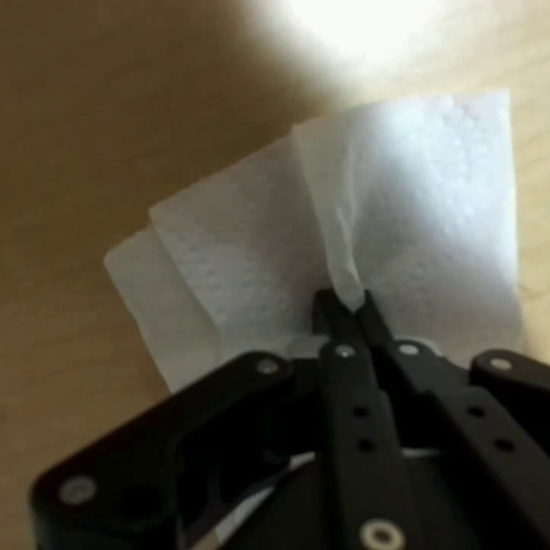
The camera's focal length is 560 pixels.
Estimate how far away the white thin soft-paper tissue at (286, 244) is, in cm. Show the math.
Physical size ~ 12.4 cm
Edges: (104, 262), (516, 222)
Size in pixels = sqrt((516 - 104)**2 + (262 - 222)**2) = 414 px
Depth = focal length * physical size / size in pixels = 560 * 12.4 / 414 = 16.8 cm
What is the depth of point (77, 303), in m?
0.169
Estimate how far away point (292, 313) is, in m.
0.171
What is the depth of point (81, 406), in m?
0.176
